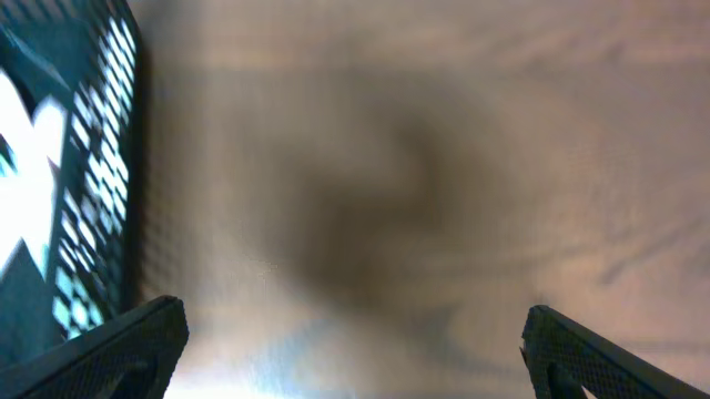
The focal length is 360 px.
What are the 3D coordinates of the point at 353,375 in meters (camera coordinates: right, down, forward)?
(0.001, 0.104, 0.211)

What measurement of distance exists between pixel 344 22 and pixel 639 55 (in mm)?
250

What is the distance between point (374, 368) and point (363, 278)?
0.173 ft

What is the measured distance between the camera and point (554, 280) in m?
0.236

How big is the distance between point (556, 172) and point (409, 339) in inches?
6.34

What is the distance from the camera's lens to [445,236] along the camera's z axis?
0.241 m

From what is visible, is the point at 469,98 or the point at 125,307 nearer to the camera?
the point at 125,307

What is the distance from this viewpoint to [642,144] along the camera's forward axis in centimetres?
27.4

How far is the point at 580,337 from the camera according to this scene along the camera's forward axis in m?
0.074

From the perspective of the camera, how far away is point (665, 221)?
255mm

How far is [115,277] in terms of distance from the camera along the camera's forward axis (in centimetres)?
19.7

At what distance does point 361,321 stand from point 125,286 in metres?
0.140

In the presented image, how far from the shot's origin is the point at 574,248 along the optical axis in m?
0.244

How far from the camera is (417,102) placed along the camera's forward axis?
27.2 cm

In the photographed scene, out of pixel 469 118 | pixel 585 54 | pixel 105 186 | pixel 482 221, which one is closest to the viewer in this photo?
pixel 105 186

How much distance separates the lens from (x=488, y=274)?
0.770 ft

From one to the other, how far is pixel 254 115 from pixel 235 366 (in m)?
0.165

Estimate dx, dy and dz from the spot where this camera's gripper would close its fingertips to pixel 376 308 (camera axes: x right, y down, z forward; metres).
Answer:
(0.016, 0.034, 0.128)

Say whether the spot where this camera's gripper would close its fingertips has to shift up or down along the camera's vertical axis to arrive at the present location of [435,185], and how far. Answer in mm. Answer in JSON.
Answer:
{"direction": "up", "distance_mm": 44}

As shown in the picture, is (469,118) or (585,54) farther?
(585,54)

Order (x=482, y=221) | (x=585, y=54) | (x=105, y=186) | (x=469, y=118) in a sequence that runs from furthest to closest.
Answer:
(x=585, y=54) > (x=469, y=118) > (x=482, y=221) > (x=105, y=186)

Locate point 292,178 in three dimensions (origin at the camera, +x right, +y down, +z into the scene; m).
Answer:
(-0.040, -0.013, 0.246)

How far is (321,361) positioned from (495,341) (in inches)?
4.25

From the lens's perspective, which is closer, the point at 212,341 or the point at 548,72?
the point at 212,341

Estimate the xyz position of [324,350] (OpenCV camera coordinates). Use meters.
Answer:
(-0.016, 0.091, 0.214)

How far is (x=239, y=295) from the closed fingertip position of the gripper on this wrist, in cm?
14.5

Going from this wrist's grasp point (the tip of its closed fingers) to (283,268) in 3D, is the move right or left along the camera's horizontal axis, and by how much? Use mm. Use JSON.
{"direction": "left", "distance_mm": 43}
